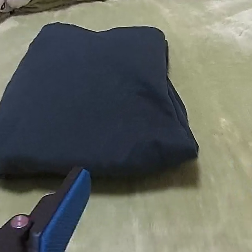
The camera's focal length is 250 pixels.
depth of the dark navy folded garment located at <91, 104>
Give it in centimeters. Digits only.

30.4

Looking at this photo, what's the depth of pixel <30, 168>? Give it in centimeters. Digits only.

27.1

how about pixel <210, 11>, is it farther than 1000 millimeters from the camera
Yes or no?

no

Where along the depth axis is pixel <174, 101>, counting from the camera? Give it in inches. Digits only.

12.0

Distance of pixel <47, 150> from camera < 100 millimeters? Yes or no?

no

